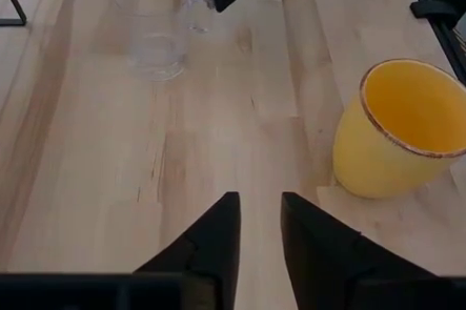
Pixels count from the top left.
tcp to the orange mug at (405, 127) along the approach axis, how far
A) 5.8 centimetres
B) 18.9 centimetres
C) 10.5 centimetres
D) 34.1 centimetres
B) 18.9 centimetres
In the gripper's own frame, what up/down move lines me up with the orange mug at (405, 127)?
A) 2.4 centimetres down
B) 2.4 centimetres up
A) 2.4 centimetres down
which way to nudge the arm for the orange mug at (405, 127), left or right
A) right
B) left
A) right
